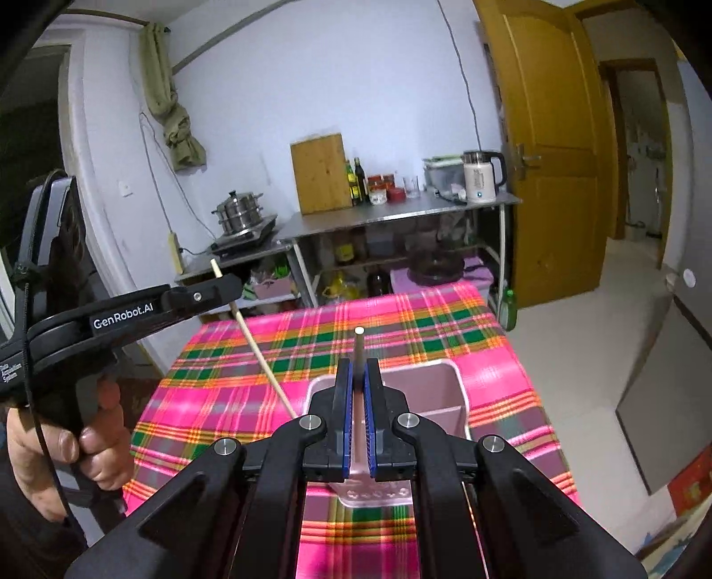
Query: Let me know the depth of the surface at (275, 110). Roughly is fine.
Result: Approximately 1.3 m.
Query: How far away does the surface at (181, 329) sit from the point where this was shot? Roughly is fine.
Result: Approximately 1.3 m.
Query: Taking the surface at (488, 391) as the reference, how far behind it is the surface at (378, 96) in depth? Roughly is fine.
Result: Approximately 0.9 m.
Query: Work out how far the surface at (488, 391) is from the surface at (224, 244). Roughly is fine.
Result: Approximately 1.3 m.
